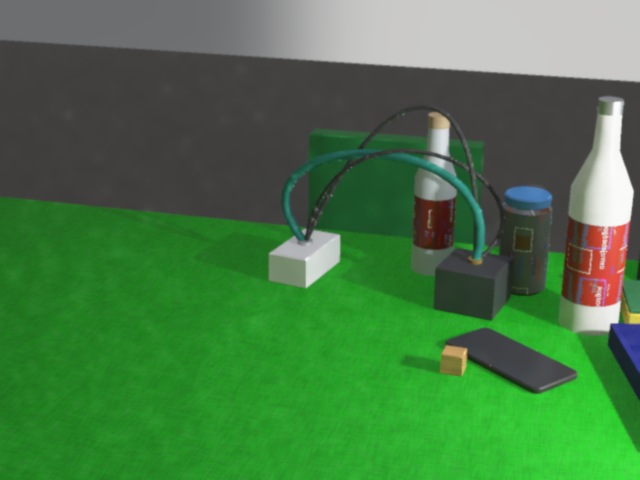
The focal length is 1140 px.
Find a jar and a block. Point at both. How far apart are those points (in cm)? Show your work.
Jar: pixel (527, 237), depth ≈ 154.7 cm
Block: pixel (453, 360), depth ≈ 135.3 cm
Difference in the image plane ≈ 19.1 cm
Depth difference = 154.7 - 135.3 = 19.4 cm
Straight-line distance = √(difference in the image plane² + depth difference²) = √(19.1² + 19.4²) = 27.2 cm
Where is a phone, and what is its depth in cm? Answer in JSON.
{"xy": [513, 360], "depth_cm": 138.1}
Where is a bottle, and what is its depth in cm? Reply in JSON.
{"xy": [433, 204], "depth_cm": 161.2}
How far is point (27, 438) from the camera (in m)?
1.215
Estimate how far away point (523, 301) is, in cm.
156.7
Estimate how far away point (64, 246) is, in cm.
174.3
